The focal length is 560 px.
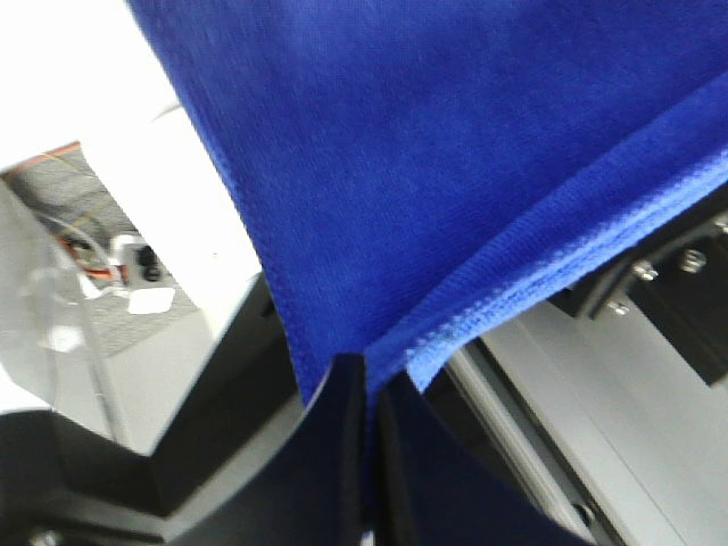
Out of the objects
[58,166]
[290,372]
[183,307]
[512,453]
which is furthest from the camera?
[183,307]

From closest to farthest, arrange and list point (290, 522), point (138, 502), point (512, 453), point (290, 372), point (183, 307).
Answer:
point (290, 522)
point (138, 502)
point (290, 372)
point (512, 453)
point (183, 307)

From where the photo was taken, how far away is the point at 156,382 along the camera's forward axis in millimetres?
1475

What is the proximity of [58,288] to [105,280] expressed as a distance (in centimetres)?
24.3

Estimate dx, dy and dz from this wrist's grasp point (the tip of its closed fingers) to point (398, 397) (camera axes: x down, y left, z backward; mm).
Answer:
(-6, -6, 25)

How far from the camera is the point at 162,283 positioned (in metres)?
1.35

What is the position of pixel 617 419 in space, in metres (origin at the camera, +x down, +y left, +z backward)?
(0.106, -0.159, -0.352)

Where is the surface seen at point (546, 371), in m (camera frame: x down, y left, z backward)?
(0.081, -0.122, -0.372)

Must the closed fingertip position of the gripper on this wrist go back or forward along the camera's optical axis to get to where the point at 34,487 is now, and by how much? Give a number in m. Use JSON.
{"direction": "forward", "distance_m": 0.031}

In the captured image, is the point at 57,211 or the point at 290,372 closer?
the point at 290,372

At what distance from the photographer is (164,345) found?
4.982 ft

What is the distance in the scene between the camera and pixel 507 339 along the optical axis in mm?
390

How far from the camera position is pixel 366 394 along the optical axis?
0.10m

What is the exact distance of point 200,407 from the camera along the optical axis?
250mm

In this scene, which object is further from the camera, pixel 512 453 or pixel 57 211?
pixel 57 211

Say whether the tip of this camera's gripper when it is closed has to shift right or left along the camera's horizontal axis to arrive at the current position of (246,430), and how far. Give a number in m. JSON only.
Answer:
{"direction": "left", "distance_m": 0.050}

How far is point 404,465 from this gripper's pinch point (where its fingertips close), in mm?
45

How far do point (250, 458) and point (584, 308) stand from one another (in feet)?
0.59

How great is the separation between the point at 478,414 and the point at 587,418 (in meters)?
0.07

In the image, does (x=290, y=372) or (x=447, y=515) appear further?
(x=290, y=372)

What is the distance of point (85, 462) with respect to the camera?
178 millimetres

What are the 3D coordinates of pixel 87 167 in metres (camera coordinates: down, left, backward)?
(-0.152, 0.518, -1.066)

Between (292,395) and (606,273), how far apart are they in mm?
155

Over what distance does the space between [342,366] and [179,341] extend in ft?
4.93

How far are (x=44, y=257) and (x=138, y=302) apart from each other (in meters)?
0.35

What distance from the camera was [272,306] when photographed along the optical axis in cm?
29.3

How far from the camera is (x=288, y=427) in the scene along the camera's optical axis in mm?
259
